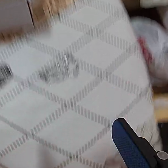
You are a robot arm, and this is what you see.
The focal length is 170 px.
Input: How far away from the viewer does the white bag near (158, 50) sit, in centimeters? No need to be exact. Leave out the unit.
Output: 58
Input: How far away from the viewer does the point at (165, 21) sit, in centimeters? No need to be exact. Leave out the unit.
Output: 72
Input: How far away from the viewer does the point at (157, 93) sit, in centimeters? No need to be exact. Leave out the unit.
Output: 71
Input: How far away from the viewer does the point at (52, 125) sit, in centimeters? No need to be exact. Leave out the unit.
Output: 21
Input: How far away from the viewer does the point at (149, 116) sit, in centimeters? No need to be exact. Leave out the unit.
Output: 23
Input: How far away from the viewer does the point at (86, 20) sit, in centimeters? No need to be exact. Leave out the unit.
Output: 26
